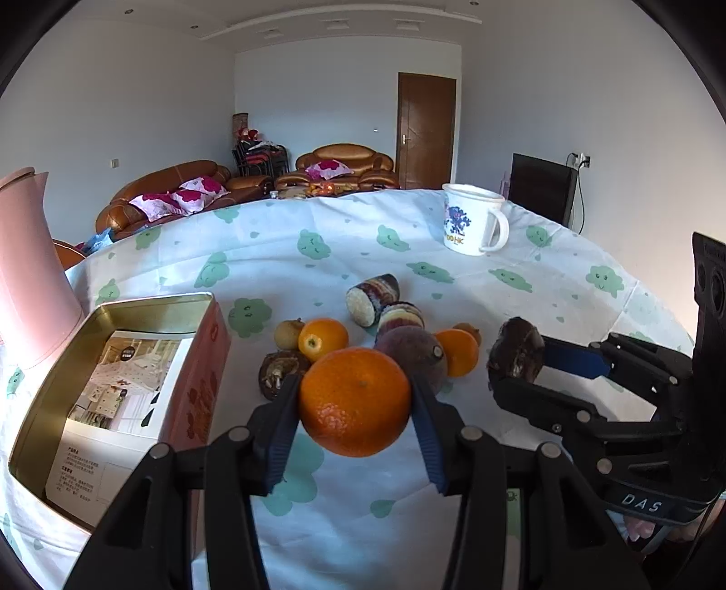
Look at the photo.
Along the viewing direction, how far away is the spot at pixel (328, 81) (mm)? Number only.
3083

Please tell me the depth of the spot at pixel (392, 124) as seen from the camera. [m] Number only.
3.434

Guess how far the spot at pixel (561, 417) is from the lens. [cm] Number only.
8.9

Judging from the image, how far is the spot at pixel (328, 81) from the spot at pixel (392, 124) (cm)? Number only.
119.6

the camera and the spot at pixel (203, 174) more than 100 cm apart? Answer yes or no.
yes

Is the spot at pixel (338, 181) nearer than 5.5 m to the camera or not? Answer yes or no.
yes

